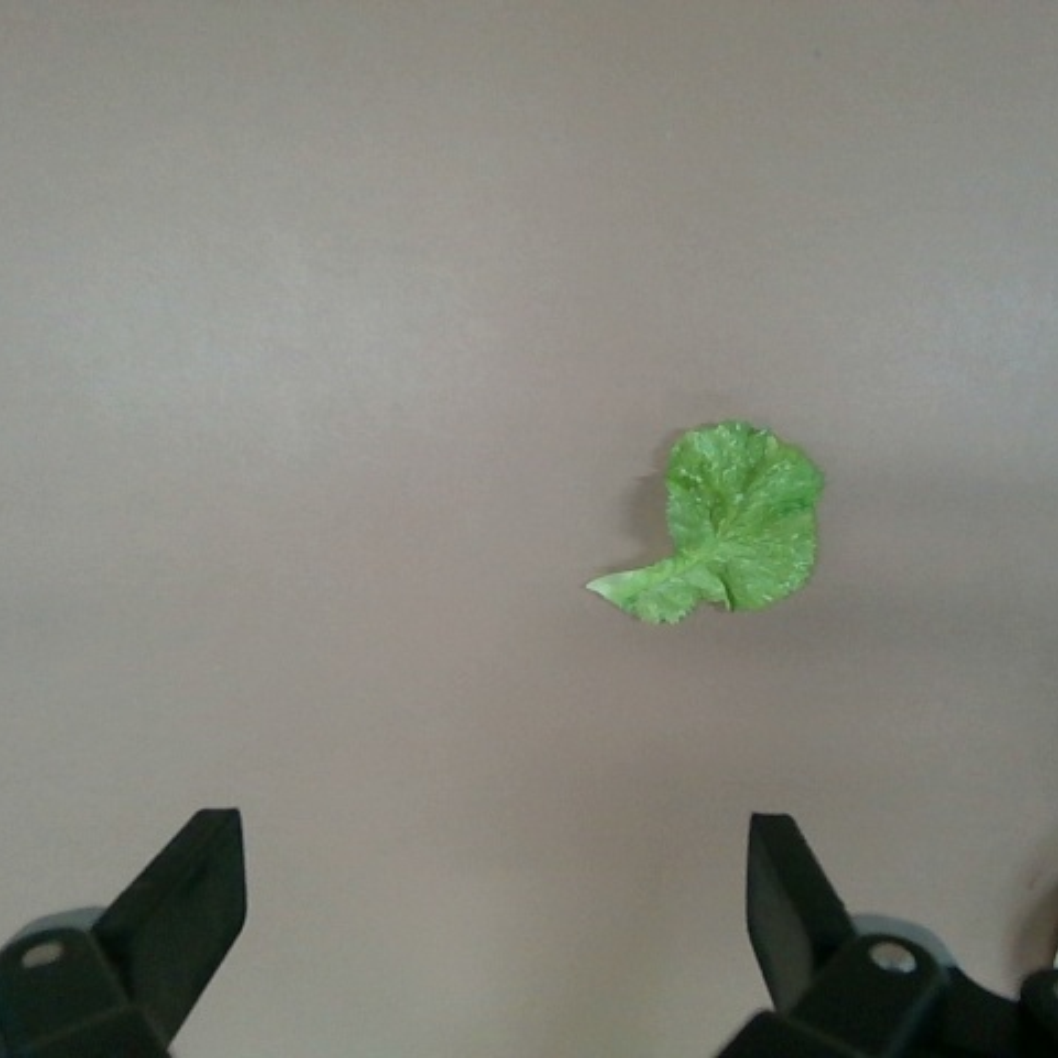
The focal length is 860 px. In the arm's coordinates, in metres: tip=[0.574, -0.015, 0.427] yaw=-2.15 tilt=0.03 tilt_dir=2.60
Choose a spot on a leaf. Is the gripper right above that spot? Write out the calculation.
Leaf: pixel (746, 490)
Spot straight below the gripper: (534, 556)
Error right in the image ≈ 0.143 m
Error up in the image ≈ 0.042 m
Image right, in the arm's axes = (cos(yaw), sin(yaw)) = (cos(-2.15), sin(-2.15)) = (-0.547, -0.837)
Image up, in the arm's axes = (-sin(yaw), cos(yaw)) = (0.837, -0.547)
Move = error right × image right + error up × image up = 0.143 × (-0.547, -0.837) + 0.042 × (0.837, -0.547) = (-0.043, -0.143) m
Goal = tip + move = (0.574, -0.015) + (-0.043, -0.143) = (0.531, -0.158) m
Length of the move = √((-0.043)² + (-0.143)²) = 0.149 m
Lined up (within 0.02 m)? 0.149 ≥ 0.02, so no
